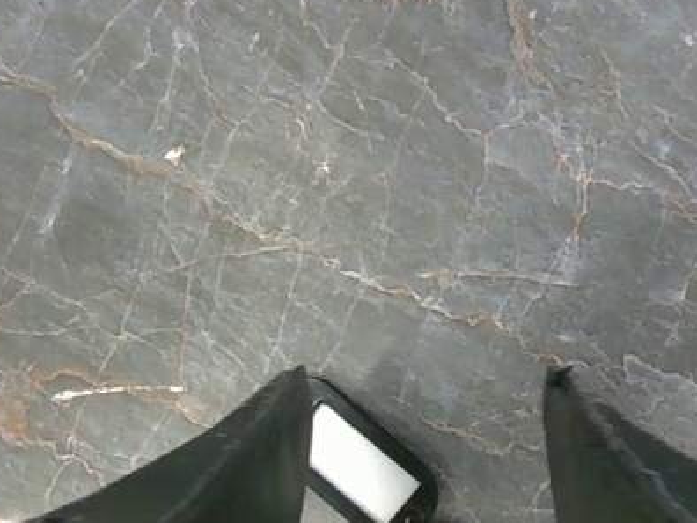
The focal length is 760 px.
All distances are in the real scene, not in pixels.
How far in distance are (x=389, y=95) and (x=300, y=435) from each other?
86mm

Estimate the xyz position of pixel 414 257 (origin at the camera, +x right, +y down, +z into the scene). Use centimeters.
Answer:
(1.6, -0.1, 17.8)

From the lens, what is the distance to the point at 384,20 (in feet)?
0.595

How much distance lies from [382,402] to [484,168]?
6.0 cm

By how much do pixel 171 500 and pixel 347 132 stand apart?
11.4 cm

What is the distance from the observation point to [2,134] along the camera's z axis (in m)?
0.198

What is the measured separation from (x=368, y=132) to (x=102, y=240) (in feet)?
0.229

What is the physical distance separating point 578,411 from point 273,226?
0.309 ft

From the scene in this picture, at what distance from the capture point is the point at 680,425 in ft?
0.544

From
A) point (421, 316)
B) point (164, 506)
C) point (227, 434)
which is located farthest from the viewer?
point (421, 316)

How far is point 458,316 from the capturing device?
6.94 inches

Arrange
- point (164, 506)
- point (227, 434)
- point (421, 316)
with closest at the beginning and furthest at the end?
point (164, 506) → point (227, 434) → point (421, 316)

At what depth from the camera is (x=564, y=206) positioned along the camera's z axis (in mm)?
172

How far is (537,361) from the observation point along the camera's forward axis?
0.565 feet

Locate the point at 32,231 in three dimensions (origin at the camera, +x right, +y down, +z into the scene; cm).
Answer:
(-7.7, -0.7, 19.6)

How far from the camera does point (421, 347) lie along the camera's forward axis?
0.178 meters

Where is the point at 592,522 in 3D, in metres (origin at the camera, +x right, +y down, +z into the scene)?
(0.032, 0.035, 0.096)

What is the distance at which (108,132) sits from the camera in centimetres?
19.3

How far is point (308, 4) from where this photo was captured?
185 mm

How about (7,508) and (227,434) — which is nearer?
(227,434)

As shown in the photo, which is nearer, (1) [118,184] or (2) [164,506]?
(2) [164,506]

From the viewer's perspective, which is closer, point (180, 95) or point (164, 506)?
point (164, 506)

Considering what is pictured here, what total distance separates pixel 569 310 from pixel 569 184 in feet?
0.096
